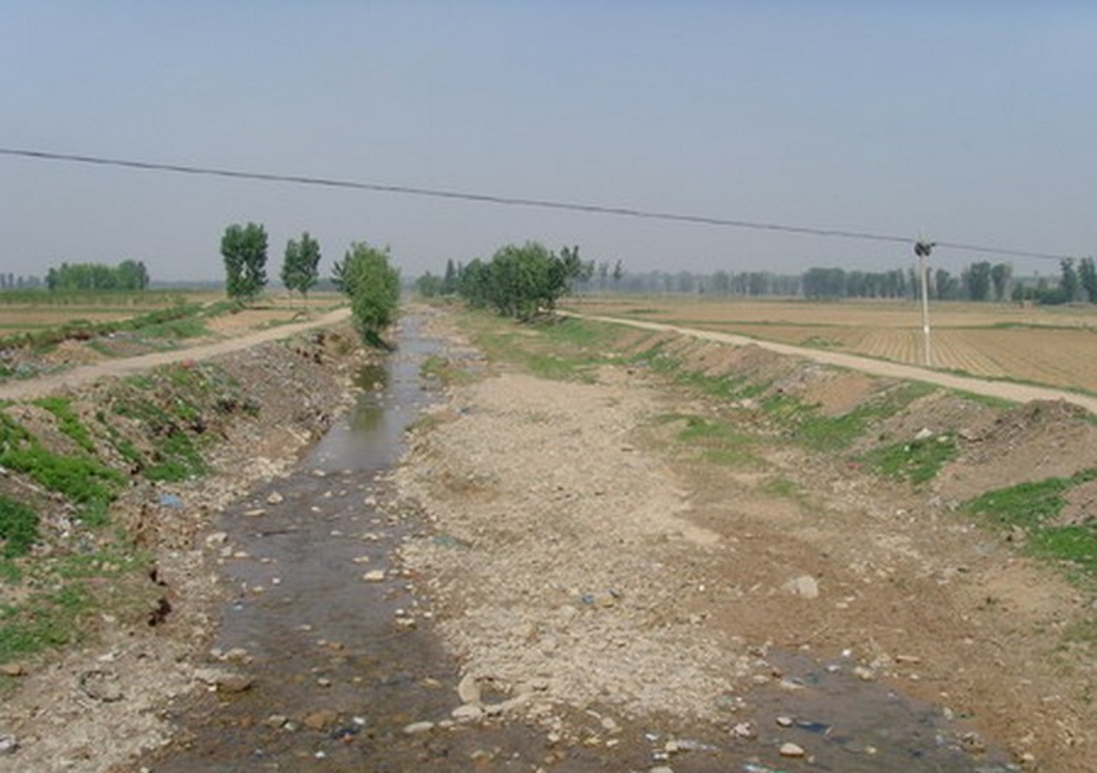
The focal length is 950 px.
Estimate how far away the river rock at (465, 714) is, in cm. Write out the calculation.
Edges: (451, 715), (482, 711)
Real size ~ 33.9 cm
Size in pixels = sqrt((482 - 451)**2 + (715 - 711)**2) = 31 px
Depth = focal length * real size / size in pixels = 950 * 33.9 / 31 = 1038.9 cm
